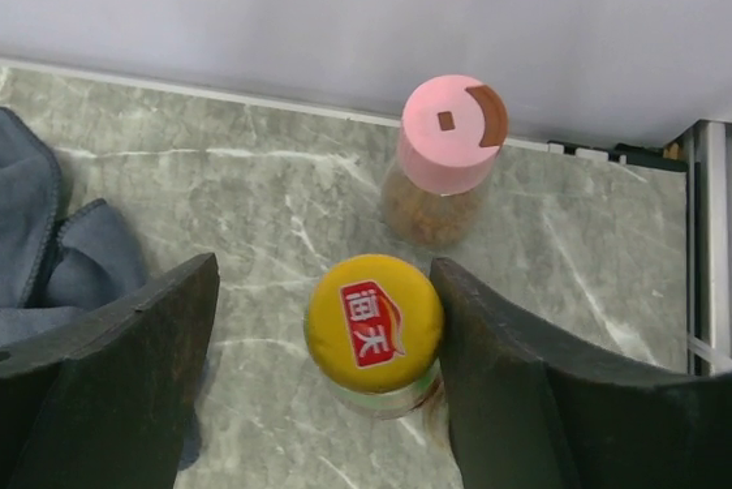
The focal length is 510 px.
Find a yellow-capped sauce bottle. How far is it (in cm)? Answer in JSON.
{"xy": [374, 314], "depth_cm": 13.1}
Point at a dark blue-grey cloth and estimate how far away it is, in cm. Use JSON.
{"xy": [4, 274], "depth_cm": 29.8}
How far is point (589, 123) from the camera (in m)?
0.357
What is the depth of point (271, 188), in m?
0.338
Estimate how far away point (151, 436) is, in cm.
10.1
